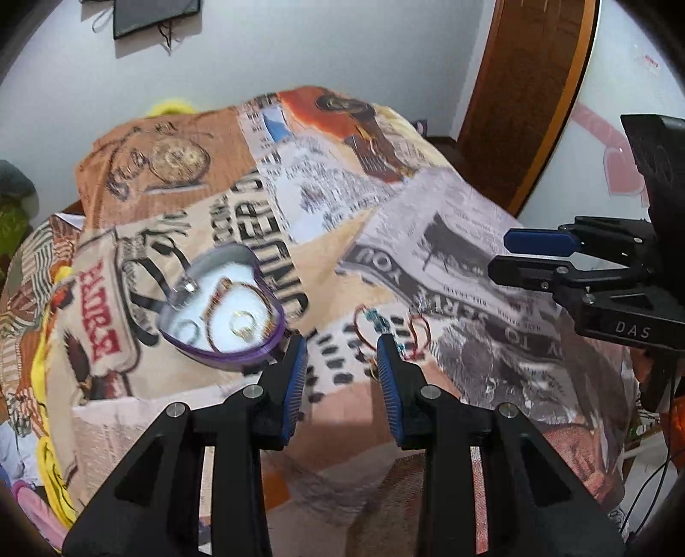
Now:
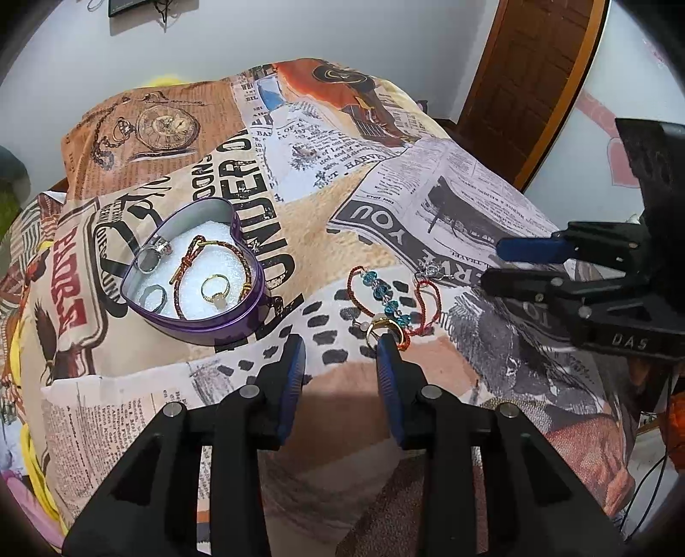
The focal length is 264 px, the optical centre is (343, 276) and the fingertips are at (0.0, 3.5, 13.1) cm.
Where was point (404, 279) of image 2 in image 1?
[400, 314]
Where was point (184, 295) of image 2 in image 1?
[215, 330]
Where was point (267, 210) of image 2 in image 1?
[282, 251]
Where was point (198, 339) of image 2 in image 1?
[227, 366]
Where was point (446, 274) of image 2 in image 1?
[436, 308]
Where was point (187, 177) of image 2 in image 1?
[206, 218]
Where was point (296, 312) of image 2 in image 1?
[310, 342]
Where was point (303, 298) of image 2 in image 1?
[316, 331]
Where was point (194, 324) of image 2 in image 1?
[225, 354]
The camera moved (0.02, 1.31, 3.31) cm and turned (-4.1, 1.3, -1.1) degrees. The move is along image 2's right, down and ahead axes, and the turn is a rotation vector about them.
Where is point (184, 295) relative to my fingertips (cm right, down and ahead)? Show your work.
In image 1: (215, 330)
Lens distortion: too large to triangulate
Depth by eye ≈ 14.3 cm
Right of the camera ≈ -9.9 cm
Down from the camera ≈ 1.2 cm
Offset = (right, down, depth) − fingertips = (-9.9, 1.2, 14.3) − (0.0, 3.5, 13.1) = (-9.9, -2.3, 1.2) cm
Would closing now pinch that exact spot? no
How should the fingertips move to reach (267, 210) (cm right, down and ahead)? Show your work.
In image 1: (282, 251)
Lens distortion: too large to triangulate
Depth by eye ≈ 21.3 cm
Right of the camera ≈ -6.4 cm
Down from the camera ≈ -5.6 cm
Offset = (right, down, depth) − fingertips = (-6.4, -5.6, 21.3) − (0.0, 3.5, 13.1) = (-6.4, -9.1, 8.2) cm
Would closing now pinch that exact spot? no
